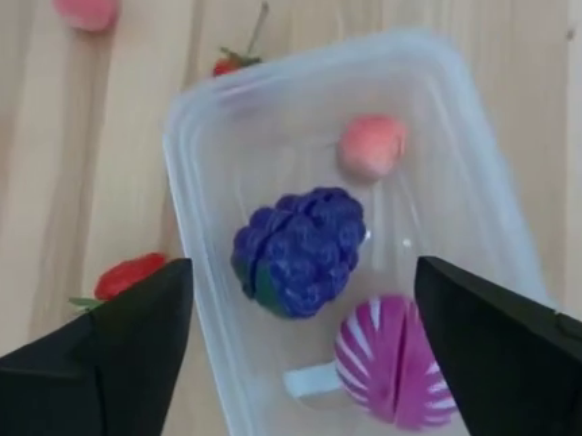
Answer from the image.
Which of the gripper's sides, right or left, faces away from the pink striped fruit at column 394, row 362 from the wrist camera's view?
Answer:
left
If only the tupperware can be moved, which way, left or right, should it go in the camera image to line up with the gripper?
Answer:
left
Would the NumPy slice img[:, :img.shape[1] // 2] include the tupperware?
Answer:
no
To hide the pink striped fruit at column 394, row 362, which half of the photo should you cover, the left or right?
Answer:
right
